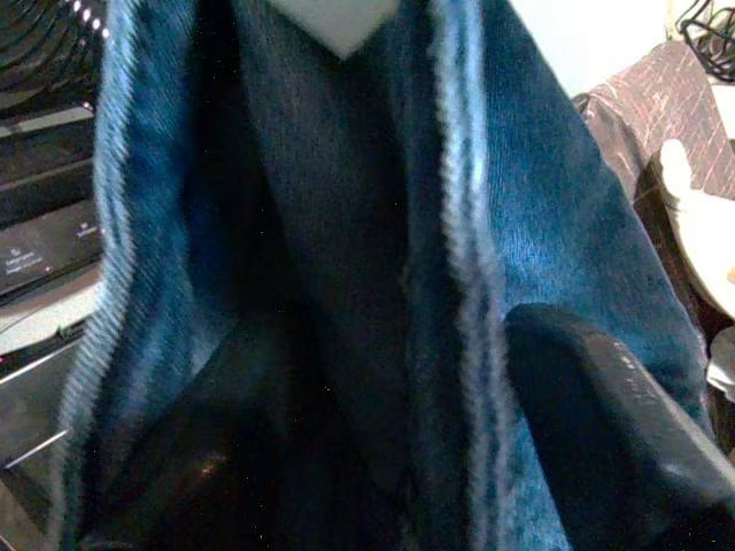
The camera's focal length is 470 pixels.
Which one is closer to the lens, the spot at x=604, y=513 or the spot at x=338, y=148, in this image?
the spot at x=604, y=513
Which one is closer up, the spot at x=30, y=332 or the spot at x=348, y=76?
the spot at x=348, y=76
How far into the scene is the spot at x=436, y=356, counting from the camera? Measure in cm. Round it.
about 7 centimeters
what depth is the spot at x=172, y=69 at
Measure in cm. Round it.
about 7 centimeters
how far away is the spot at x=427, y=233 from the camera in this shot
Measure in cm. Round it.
about 6 centimeters
